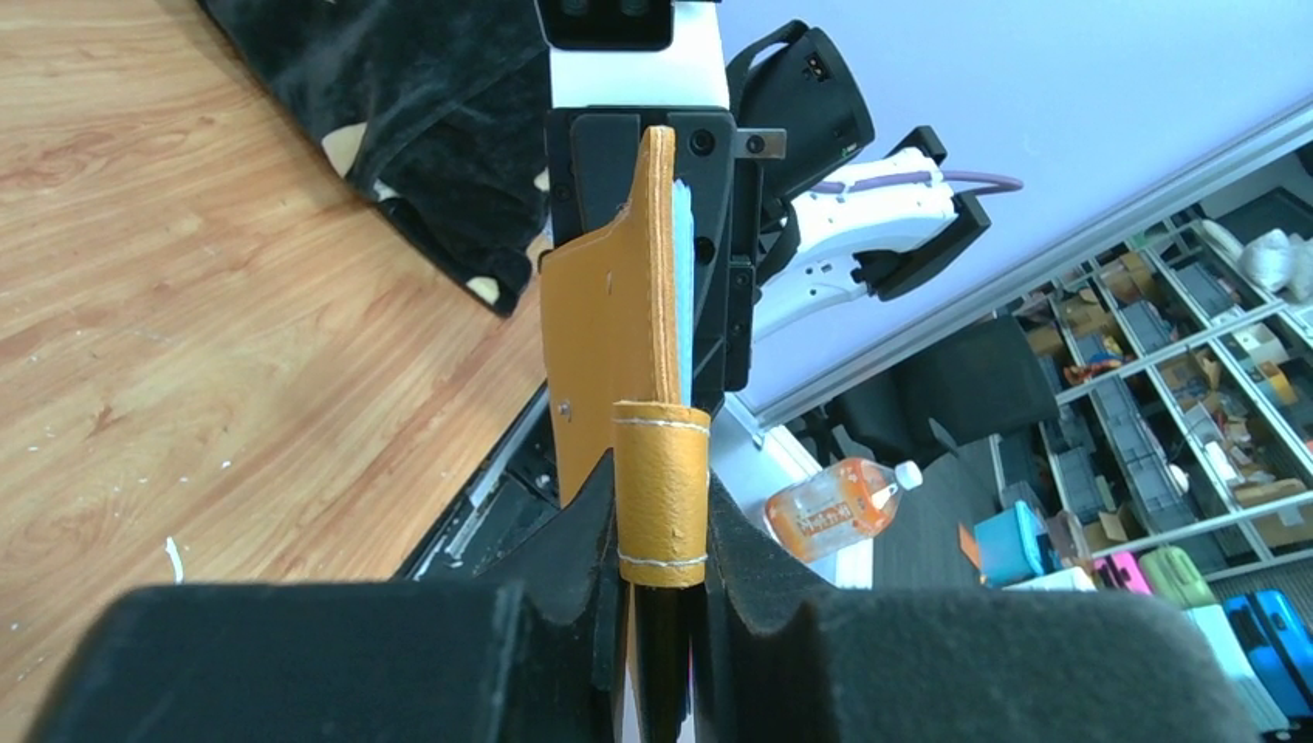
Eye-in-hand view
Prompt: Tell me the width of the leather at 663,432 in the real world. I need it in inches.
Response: That'd be about 0.5 inches.

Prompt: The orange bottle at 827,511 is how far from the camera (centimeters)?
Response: The camera is 82.5 centimeters from the orange bottle at 827,511.

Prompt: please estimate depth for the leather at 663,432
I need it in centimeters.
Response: It's 9.8 centimeters away.

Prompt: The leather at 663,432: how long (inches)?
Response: Roughly 1.0 inches.

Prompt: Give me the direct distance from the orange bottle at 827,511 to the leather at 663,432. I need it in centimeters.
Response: approx 76.9 centimeters

